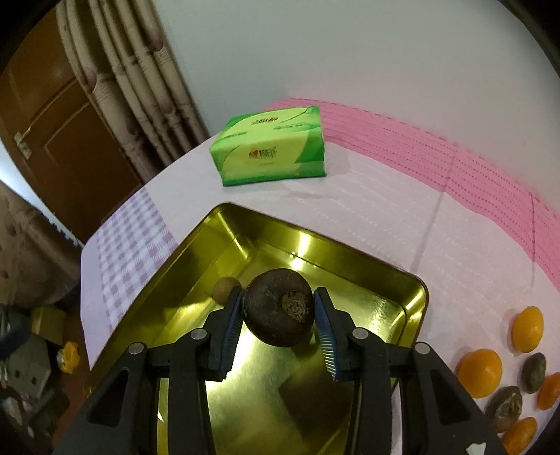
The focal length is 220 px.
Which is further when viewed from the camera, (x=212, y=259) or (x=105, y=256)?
(x=105, y=256)

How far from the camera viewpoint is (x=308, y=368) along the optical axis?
0.131 metres

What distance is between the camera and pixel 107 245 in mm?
273

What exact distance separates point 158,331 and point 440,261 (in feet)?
0.863

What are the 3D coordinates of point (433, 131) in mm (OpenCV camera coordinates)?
(260, -177, 259)

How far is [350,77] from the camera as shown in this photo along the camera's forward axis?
306 mm

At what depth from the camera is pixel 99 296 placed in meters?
0.212

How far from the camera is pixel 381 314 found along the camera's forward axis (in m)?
0.140

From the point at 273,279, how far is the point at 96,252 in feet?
1.164

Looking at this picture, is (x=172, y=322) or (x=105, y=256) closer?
(x=172, y=322)

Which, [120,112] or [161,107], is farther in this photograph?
[161,107]

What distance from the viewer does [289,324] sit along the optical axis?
97mm

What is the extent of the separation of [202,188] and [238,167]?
0.237 ft

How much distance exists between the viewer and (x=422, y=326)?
0.412 ft

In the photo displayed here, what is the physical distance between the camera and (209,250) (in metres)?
0.188

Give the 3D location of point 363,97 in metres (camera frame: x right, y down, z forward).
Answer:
(0.160, -0.264, 0.322)

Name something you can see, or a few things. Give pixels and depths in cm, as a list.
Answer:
- gold tray [413, 298]: 11.5 cm

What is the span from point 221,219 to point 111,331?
19.0 cm
